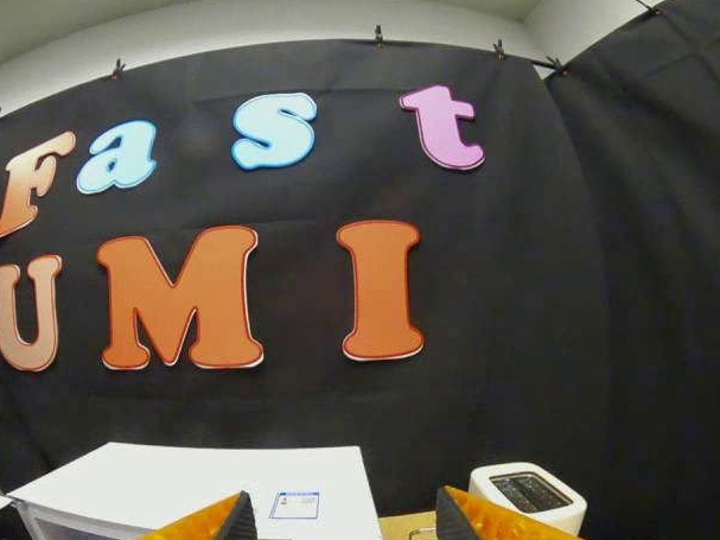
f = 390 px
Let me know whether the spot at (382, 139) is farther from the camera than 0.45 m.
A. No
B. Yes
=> B
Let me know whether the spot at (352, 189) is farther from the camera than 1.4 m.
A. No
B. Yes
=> A
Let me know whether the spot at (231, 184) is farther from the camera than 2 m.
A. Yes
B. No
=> B
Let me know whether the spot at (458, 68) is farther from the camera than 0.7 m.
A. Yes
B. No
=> A
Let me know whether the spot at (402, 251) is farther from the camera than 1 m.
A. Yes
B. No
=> B
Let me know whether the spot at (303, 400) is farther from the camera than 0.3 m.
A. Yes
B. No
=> A
